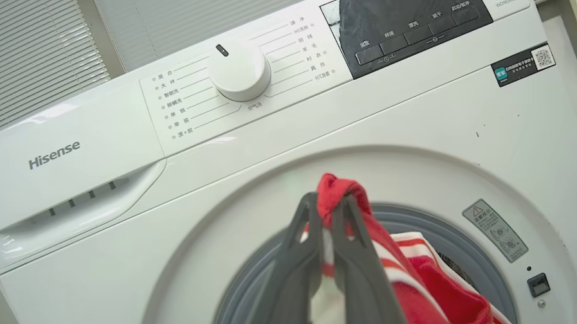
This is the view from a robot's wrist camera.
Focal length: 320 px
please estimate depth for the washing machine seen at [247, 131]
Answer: 11.2 inches.
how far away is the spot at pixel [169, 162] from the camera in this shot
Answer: I'd say 11.4 inches.
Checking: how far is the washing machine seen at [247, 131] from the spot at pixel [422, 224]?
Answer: About 7.3 inches apart.
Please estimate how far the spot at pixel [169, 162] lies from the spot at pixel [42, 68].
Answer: 36.5 inches or so.
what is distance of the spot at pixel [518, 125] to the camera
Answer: 10.4 inches or so.
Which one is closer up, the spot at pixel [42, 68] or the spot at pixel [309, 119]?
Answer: The spot at pixel [309, 119] is closest.
